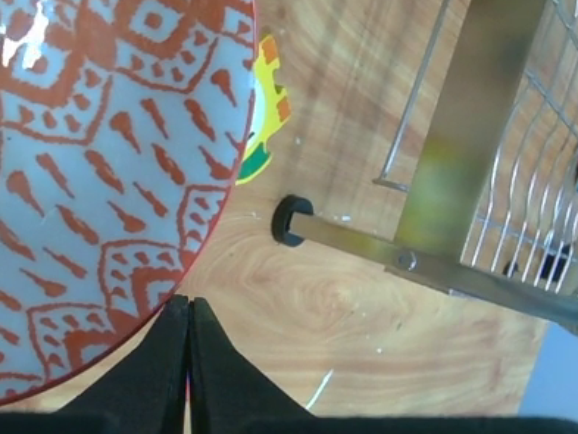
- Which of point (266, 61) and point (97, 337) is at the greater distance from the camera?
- Measured from the camera, the farther of point (266, 61) and point (97, 337) is point (266, 61).
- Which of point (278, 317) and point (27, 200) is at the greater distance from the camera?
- Measured from the camera, the farther of point (278, 317) and point (27, 200) is point (278, 317).
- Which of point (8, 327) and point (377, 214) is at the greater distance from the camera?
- Measured from the camera, the farther of point (8, 327) and point (377, 214) is point (377, 214).
